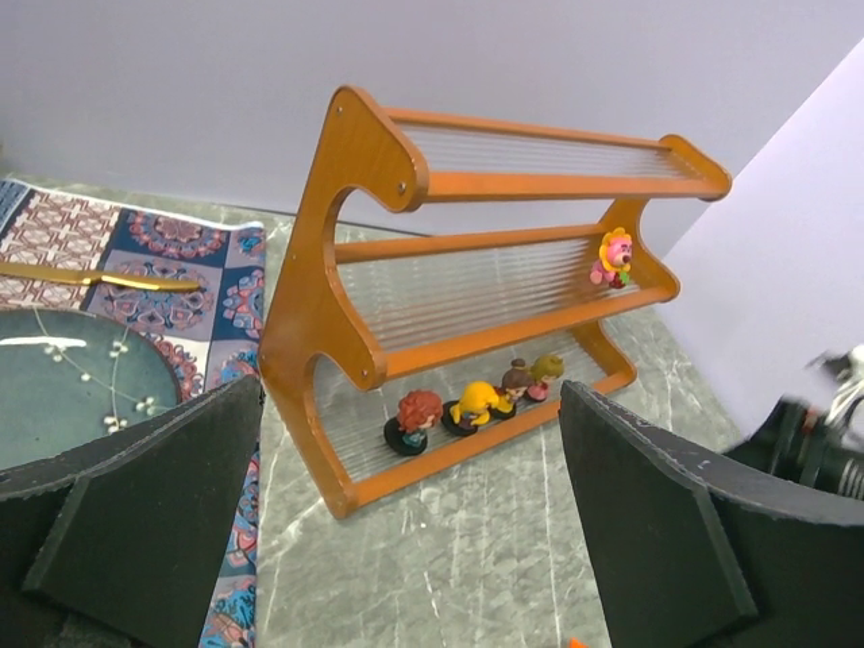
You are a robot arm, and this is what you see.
In this wrist-cam shot, is the blue plate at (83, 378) on the left or the right side of the fingers?
left
Tool tip moves 200 millimeters along its heading. Still short of the blue plate afterwards?
no
